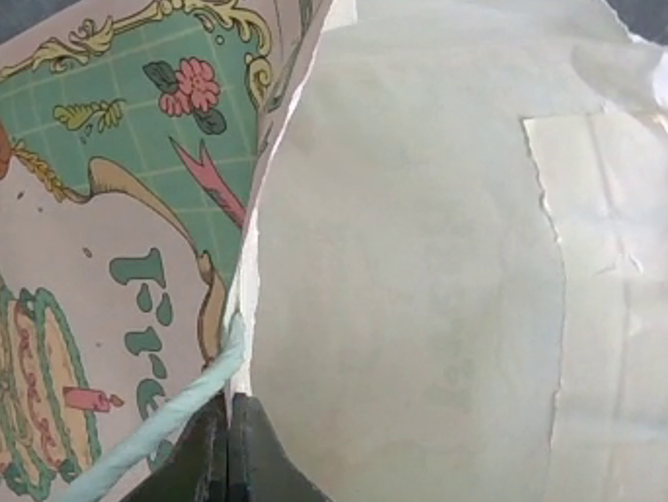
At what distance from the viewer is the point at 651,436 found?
25.4cm

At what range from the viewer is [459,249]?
0.261m

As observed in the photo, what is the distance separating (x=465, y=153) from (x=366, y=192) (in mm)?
33

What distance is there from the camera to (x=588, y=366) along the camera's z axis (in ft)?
0.850

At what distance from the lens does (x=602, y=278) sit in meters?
0.258

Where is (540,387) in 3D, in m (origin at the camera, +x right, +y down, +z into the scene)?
(0.067, 0.046, 0.260)

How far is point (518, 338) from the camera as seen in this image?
0.856 feet

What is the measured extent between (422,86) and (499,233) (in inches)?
2.12

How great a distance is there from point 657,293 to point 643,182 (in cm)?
3.6

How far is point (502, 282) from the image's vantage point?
0.261 m

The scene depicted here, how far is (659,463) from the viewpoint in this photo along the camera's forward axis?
0.823ft

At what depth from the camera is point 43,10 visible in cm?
36.2

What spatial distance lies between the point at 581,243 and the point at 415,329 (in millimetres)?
59

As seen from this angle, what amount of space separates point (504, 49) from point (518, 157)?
1.36 inches

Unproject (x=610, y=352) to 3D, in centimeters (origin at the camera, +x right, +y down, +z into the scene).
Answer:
(8.9, 3.4, 25.9)

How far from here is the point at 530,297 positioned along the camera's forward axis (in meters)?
0.260

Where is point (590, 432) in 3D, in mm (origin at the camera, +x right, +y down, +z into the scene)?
(84, 60, 258)
